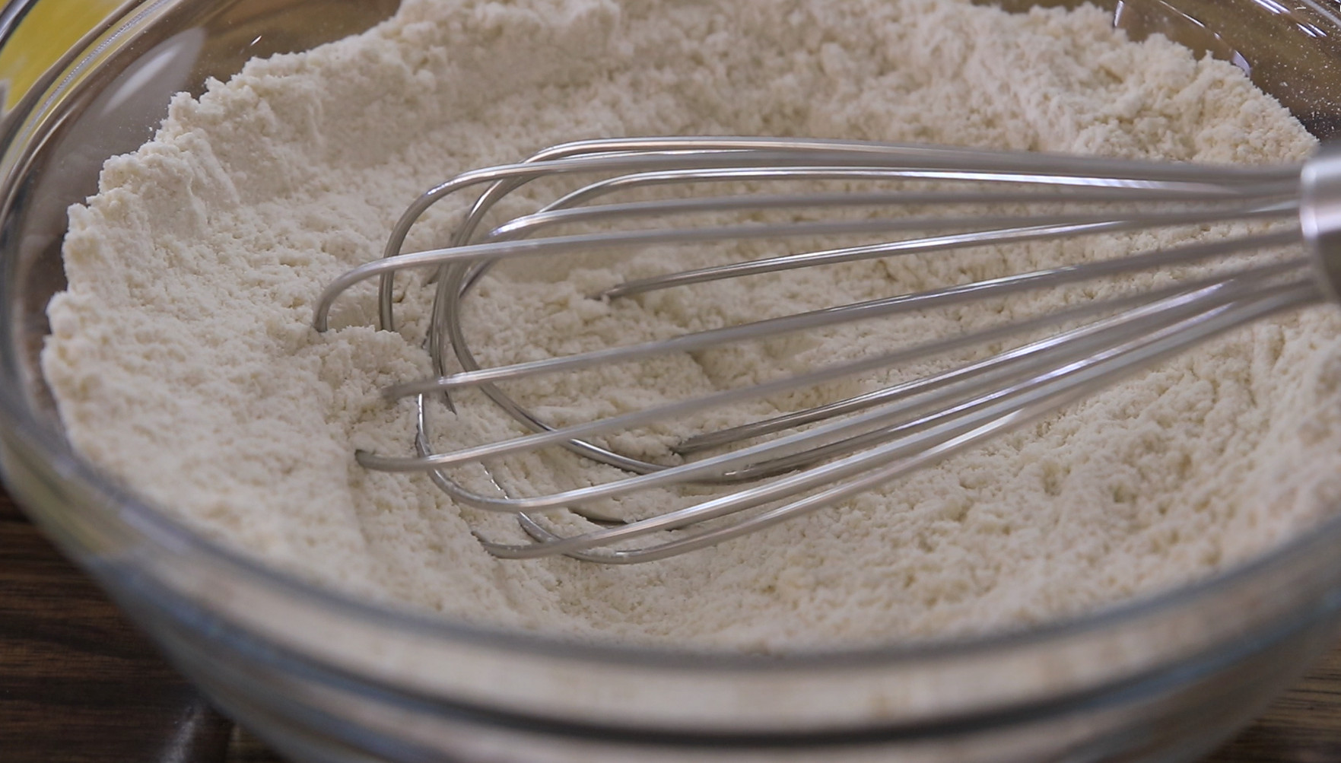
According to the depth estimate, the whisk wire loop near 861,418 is 23.6 centimetres from the camera.
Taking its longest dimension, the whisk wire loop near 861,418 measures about 14.5 centimetres.
